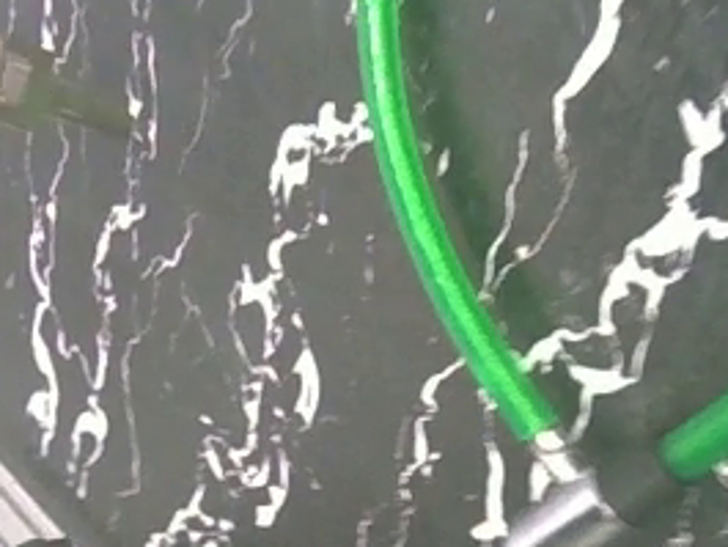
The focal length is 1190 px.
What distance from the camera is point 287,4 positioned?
386 millimetres

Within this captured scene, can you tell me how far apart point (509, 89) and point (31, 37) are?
254mm

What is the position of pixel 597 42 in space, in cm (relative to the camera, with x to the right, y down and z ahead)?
(5.9, -5.7, 30.4)

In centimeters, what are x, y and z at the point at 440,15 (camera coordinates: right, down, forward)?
(2.2, -7.1, 34.1)

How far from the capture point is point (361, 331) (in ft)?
1.258

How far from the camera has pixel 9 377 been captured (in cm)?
57.0

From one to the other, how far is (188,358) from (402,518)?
0.120m

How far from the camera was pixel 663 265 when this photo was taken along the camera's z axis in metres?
0.297

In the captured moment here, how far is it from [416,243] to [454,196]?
1.9 cm

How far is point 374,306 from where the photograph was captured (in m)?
0.376

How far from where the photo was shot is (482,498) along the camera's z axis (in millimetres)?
354

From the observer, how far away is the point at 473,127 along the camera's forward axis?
33.7 centimetres

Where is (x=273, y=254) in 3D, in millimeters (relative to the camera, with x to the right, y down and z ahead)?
(-30, -5, 411)

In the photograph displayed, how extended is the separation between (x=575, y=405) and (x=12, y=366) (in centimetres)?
33.2

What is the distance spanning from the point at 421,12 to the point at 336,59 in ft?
0.129

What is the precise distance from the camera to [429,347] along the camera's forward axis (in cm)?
36.1

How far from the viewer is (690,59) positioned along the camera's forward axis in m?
0.284
